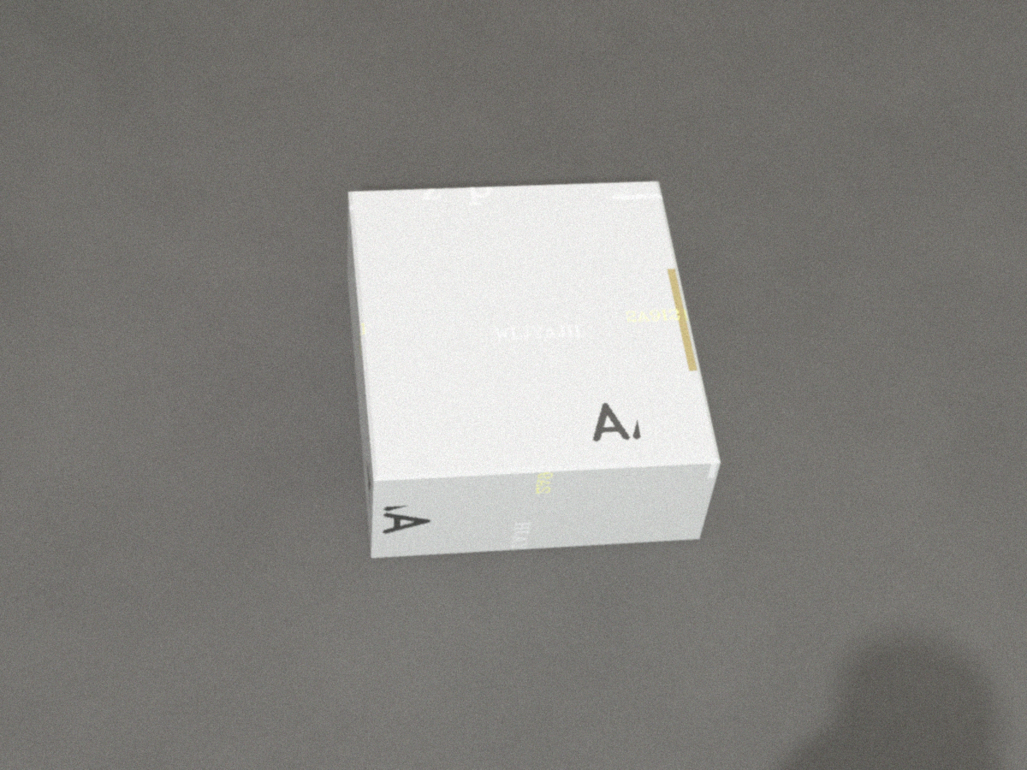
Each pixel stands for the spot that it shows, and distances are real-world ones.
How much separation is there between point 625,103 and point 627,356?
0.11 meters

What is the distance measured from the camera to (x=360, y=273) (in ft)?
1.34

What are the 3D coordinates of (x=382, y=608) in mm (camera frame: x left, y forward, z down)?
(27, 394, 46)

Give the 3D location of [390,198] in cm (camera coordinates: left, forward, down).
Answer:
(2.7, 42.3, -4.1)

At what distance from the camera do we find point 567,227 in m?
0.42

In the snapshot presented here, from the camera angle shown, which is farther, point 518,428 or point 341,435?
point 341,435

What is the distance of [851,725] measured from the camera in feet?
1.26

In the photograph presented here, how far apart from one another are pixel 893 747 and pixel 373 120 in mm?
201

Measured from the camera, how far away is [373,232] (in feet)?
1.37

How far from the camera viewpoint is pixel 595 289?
1.350 ft

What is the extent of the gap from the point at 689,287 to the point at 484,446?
0.298 ft

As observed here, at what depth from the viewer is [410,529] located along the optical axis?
39.3 cm

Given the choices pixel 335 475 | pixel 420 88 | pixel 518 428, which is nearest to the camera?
pixel 518 428

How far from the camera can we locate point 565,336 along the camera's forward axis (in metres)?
0.40

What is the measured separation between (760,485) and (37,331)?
0.539ft

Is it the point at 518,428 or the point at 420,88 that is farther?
the point at 420,88

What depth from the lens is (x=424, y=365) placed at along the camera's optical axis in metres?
0.40

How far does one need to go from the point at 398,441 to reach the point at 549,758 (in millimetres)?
69

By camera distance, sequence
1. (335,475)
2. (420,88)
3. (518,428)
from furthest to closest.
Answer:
(420,88)
(335,475)
(518,428)

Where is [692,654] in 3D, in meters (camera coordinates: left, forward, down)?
(-0.037, 0.393, 0.055)

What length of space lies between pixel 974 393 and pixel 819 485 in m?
0.05

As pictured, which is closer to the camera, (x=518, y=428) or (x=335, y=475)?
(x=518, y=428)

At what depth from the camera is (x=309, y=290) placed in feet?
1.46
